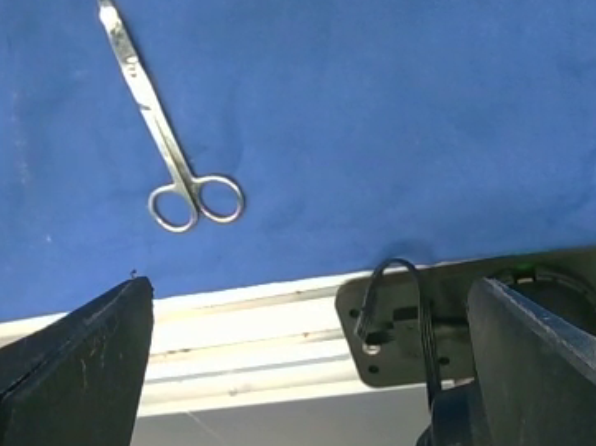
Pixel [326, 384] or pixel [196, 137]: which one is farther away from the camera?
Answer: pixel [326, 384]
What's the distance to pixel [200, 89] from the camera position? (Unit: cm) Round it.
Answer: 31
Check whether the distance from the camera to pixel [595, 61] is below 44cm. True or false?
Answer: true
Using depth, how far is pixel [68, 415] from pixel [200, 89]? (Unit: cm) Round it.
Answer: 23
Pixel [437, 348] — depth? (Unit: cm) Round it.
Answer: 35
Quick one: depth of pixel [68, 415]? (Unit: cm) Round it.
Answer: 10
Looking at this photo, what's the depth of pixel [196, 88]? (Unit: cm) Round it.
Answer: 31
Please compute the straight-line distance between pixel [437, 348] and pixel [196, 137]. (Unit: cm) Round it.
Answer: 17
